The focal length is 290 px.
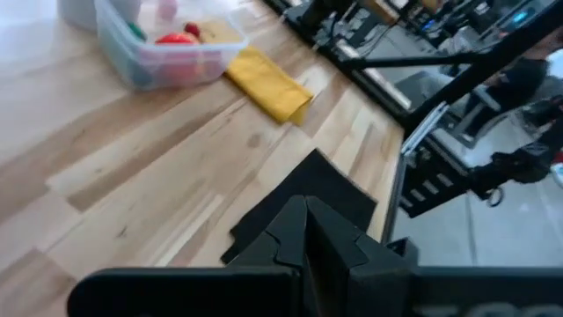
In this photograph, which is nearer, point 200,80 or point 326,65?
point 200,80

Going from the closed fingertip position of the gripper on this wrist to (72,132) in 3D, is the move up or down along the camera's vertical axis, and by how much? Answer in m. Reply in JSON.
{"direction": "up", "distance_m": 0.049}

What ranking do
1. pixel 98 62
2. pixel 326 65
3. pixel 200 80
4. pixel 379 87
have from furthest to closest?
pixel 379 87, pixel 326 65, pixel 200 80, pixel 98 62

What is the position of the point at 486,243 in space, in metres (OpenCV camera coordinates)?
(1.833, 0.744, 2.552)

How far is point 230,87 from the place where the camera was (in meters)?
0.463

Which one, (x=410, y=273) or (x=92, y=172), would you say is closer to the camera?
(x=410, y=273)

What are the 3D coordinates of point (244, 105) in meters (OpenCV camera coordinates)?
(-0.063, -0.089, 0.457)

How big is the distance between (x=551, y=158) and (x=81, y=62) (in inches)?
35.76

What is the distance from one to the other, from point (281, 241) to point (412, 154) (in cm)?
78.2

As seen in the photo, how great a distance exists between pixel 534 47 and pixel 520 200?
411.3 centimetres

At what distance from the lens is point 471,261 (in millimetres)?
2258

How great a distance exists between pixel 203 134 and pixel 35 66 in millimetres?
192

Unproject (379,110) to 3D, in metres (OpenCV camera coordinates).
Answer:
(0.247, -0.129, 0.729)

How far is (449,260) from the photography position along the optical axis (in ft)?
6.889

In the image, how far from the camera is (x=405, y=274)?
38mm

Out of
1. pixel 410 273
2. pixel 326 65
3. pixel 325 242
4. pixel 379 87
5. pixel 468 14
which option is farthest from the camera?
pixel 468 14

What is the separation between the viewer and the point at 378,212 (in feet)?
1.630

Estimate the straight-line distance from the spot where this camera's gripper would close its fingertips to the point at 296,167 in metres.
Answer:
0.332

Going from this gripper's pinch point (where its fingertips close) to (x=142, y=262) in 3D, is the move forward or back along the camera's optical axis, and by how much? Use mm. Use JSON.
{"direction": "forward", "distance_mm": 156}

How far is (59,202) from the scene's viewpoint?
0.255 meters

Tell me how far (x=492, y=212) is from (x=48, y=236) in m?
3.699

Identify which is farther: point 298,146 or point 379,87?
point 379,87

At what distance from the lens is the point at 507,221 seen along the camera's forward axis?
3077 mm

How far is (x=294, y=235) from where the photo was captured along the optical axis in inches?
2.85

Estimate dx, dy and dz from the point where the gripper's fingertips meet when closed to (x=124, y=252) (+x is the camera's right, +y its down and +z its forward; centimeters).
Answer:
(-15.7, 6.5, 15.2)

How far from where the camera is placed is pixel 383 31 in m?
0.640

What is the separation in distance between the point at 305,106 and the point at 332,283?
0.478 metres
